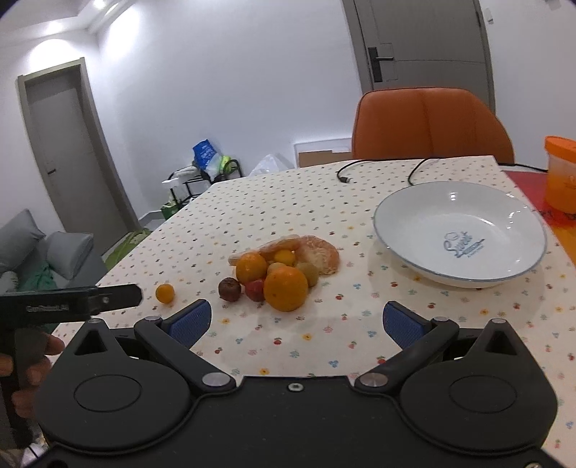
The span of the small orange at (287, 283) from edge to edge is 1.6 in.
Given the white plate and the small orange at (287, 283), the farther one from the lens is the white plate.
